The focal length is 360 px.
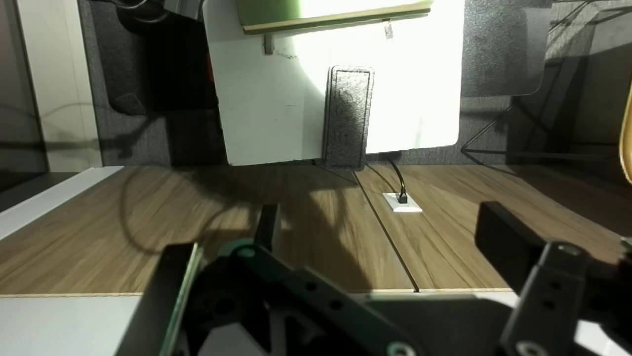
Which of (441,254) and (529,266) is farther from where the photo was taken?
(441,254)

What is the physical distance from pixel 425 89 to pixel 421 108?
24 mm

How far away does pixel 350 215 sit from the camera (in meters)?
1.026

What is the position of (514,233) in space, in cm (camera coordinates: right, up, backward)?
(7.3, -2.0, -13.2)

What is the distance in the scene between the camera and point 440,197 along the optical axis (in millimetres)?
1159

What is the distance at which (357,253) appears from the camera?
81.4cm

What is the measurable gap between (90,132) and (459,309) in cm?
167.2

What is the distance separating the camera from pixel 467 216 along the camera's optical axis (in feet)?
3.314

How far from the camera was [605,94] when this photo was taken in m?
1.359

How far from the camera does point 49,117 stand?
142.7 cm

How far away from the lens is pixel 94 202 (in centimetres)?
110.9

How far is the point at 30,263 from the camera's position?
2.504 feet

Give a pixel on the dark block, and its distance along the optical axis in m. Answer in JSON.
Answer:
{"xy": [348, 118], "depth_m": 0.448}

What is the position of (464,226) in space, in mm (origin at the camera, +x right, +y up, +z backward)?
(393, -126, -952)

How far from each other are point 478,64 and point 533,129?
1.224 metres

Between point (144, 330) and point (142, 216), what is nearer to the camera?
point (144, 330)

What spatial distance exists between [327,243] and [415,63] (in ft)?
1.721

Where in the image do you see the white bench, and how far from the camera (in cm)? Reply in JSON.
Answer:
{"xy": [261, 109], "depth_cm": 45.2}

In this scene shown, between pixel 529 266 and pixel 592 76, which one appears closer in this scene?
pixel 529 266
